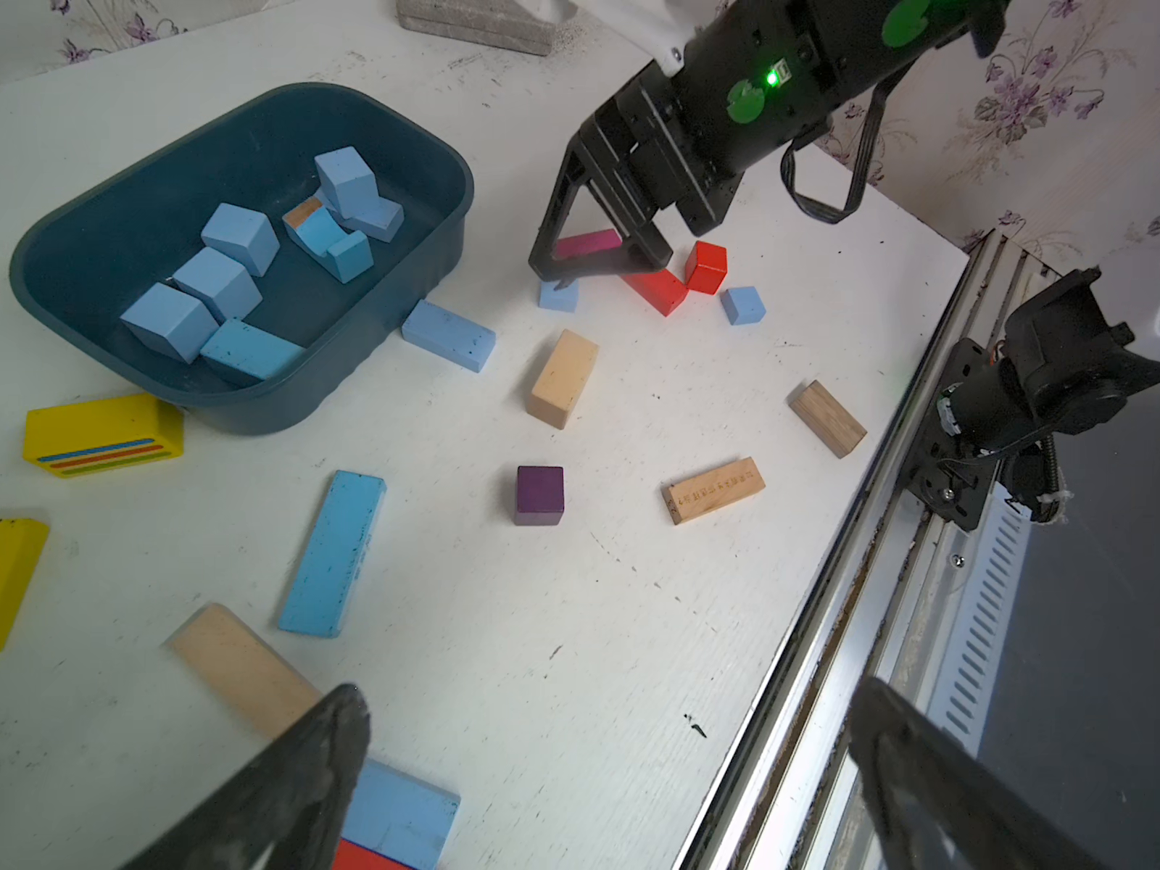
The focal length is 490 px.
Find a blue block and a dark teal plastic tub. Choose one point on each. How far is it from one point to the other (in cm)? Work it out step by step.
Blue block: at (313, 611), depth ≈ 26.7 cm
Dark teal plastic tub: at (115, 240), depth ≈ 29.8 cm
Offset in the image plane ≈ 24.5 cm
Depth offset = 29.8 − 26.7 = 3.1 cm
Distance = √(offset in the image plane² + depth offset²) = √(24.5² + 3.1²) = 24.7 cm
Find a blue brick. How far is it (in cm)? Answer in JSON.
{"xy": [400, 813], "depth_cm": 23.9}
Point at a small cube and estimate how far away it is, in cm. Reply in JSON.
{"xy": [168, 318], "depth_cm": 29.6}
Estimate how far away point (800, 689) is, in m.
0.324
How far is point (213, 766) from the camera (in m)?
0.241
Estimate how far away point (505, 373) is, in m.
0.370
